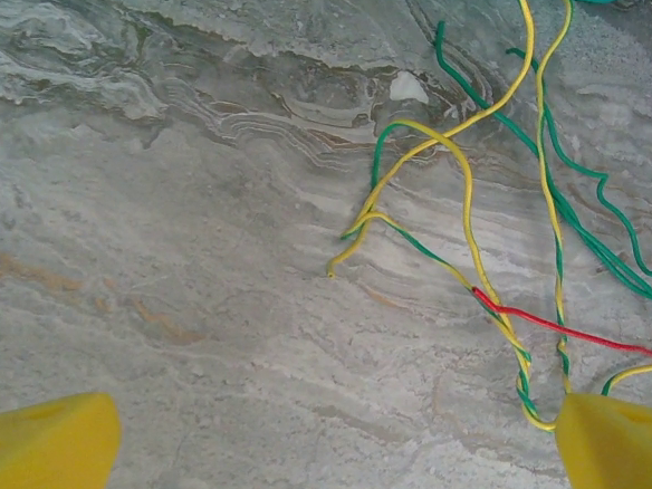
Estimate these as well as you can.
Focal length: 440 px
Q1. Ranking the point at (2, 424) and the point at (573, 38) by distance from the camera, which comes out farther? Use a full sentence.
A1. Of the two, the point at (2, 424) and the point at (573, 38), the farther is the point at (573, 38).

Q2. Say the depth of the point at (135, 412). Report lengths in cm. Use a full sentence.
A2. Looking through the camera, the point at (135, 412) is about 17.7 cm away.

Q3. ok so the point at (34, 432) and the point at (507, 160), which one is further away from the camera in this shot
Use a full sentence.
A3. As for the point at (34, 432) and the point at (507, 160), the farther away is the point at (507, 160).

